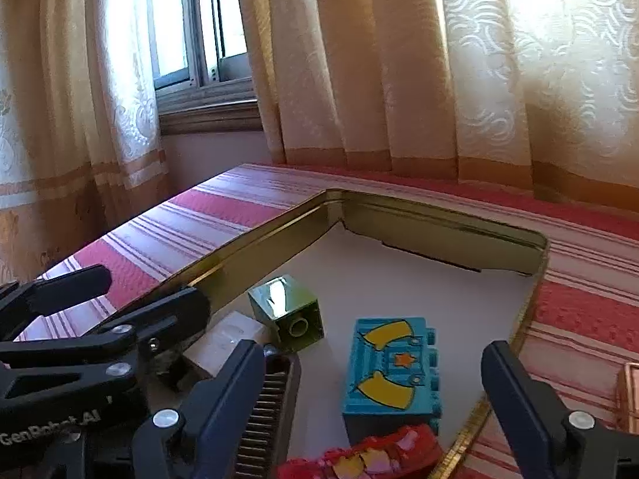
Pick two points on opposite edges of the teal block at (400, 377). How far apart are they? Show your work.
True size: about 4.2 cm
Edge pixels: (346, 381), (439, 375)
Size in pixels = sqrt((439 - 346)^2 + (381 - 375)^2) = 93 px
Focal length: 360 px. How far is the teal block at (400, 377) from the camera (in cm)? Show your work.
Depth = focal length * true size / size in pixels = 360 * 4.2 / 93 = 16.3 cm
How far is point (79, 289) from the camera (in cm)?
15.7
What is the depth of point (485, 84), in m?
0.349
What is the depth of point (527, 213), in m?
0.371
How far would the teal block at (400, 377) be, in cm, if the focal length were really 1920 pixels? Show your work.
Depth = focal length * true size / size in pixels = 1920 * 4.2 / 93 = 86.7 cm
